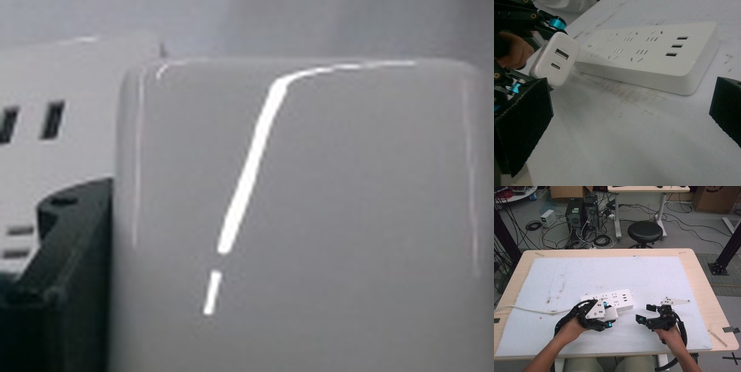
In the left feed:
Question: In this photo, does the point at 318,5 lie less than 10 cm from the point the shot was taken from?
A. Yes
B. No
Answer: B.

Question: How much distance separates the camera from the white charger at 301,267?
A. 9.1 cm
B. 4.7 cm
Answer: A.

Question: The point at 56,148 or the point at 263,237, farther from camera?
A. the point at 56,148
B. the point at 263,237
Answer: A.

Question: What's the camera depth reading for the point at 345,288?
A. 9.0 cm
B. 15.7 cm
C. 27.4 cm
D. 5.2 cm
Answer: A.

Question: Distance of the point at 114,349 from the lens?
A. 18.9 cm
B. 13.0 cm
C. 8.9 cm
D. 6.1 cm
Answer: C.

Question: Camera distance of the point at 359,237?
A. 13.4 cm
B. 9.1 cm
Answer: B.

